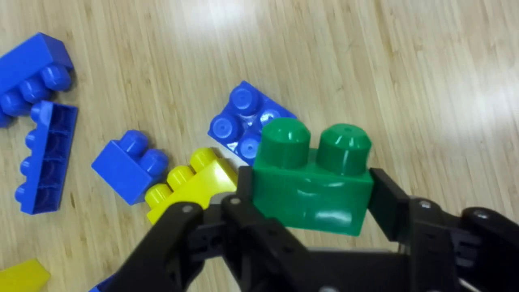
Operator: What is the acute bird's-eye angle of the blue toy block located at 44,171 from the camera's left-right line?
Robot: ~76 deg
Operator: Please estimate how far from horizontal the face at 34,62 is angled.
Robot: ~0 deg
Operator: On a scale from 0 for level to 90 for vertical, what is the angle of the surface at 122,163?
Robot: ~6 deg
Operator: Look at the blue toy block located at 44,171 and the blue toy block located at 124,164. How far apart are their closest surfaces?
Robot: ~5 centimeters
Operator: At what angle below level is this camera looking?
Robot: ~80 deg
